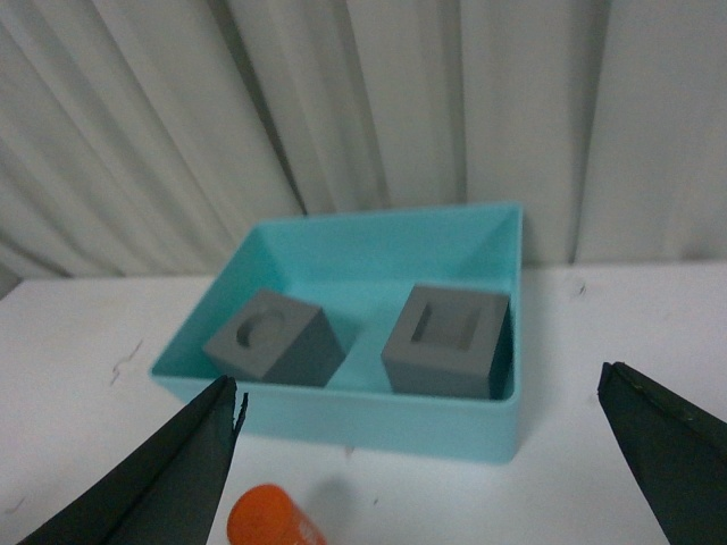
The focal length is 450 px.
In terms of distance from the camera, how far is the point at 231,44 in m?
0.423

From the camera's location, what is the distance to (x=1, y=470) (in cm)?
52.0

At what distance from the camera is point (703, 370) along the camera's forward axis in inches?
15.12

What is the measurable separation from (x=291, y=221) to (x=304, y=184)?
0.153 feet

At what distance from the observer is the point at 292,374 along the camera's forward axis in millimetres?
429

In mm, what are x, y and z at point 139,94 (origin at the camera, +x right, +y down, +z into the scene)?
(-238, -193, 473)

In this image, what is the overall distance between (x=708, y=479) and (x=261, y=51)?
0.458 meters

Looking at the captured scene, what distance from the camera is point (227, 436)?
9.4 cm

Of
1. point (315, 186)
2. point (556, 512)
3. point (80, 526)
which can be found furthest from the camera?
point (315, 186)

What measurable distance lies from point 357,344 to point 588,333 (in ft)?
0.783

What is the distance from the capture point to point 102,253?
28.15 inches

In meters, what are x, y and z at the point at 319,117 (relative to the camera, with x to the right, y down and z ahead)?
(-0.042, -0.152, 0.428)

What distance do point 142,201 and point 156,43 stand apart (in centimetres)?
23.0

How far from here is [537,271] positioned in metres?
0.516

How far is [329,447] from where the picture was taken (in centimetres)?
42.1

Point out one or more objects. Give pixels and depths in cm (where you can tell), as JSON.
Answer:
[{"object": "box", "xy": [386, 426]}, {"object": "orange cylinder", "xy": [273, 517], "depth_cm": 30.4}]

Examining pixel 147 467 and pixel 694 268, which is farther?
pixel 694 268

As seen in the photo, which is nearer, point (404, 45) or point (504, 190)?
point (404, 45)
